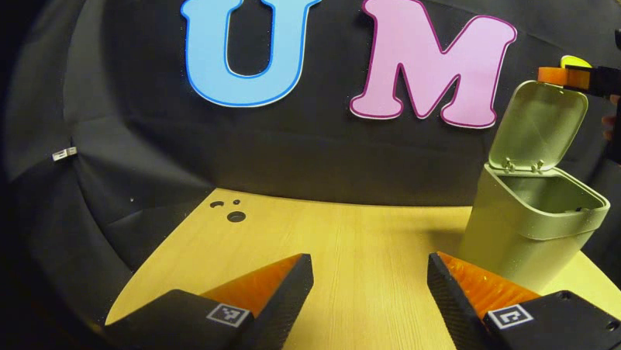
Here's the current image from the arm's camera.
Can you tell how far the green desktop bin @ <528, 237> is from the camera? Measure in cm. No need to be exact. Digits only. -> 21
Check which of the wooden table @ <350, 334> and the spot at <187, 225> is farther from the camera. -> spot at <187, 225>
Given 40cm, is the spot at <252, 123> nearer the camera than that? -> no
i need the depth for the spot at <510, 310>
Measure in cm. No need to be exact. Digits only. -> 6
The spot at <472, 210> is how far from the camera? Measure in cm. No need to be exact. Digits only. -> 39
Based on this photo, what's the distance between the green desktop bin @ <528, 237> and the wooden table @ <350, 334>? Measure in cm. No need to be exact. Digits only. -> 32
